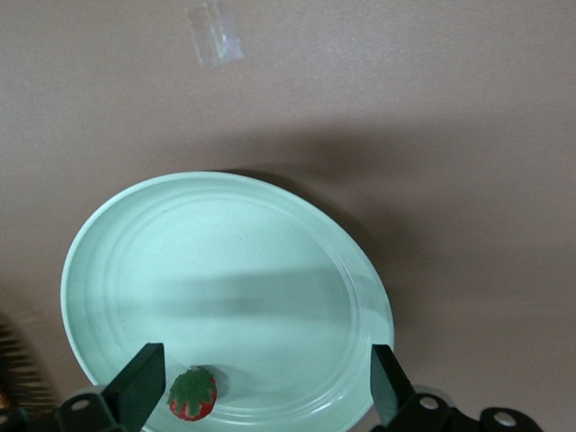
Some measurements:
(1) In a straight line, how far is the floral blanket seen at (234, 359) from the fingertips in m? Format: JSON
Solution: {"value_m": null}
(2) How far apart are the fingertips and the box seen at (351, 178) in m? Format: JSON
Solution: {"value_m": null}
